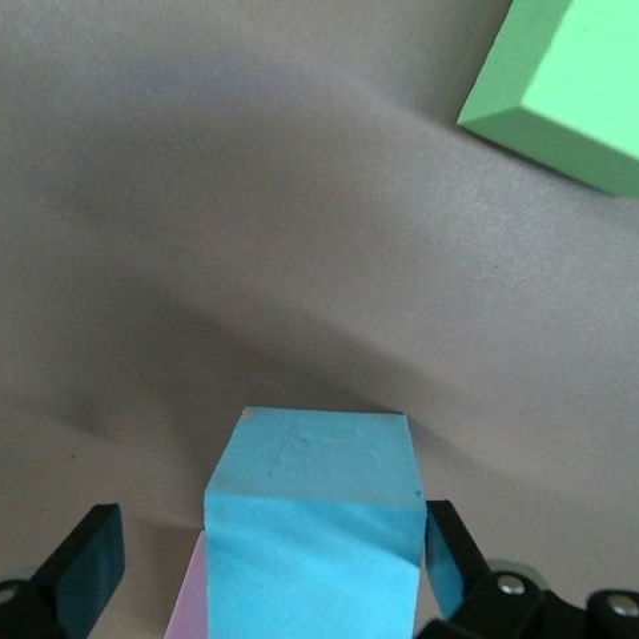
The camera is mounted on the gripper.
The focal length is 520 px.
> If the photo is revealed on screen with an upward wipe, which of the green block at pixel (x=609, y=92) or the blue block at pixel (x=316, y=513) shows up first?
the blue block
> Viewing this image upside down (turned, not mirrored), which side of the pink block at pixel (x=189, y=619) is the green block at pixel (x=609, y=92) on, right or left?
left
> To stack the pink block at pixel (x=189, y=619) on top of the green block at pixel (x=609, y=92), which way across the picture must the pink block at pixel (x=189, y=619) be moved, right or left?
right
